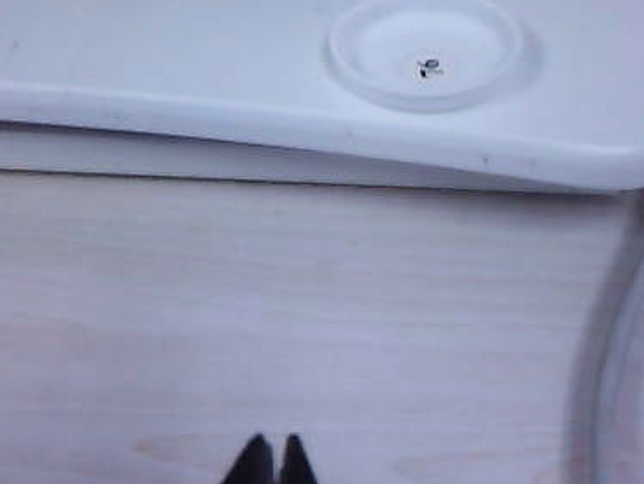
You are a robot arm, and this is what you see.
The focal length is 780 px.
Question: What's the straight-line gap from fingertip to the white round lid at 427,49, in centimetres? Round it. Use a full sentence.
Answer: The distance from the fingertips to the white round lid at 427,49 is 21 centimetres.

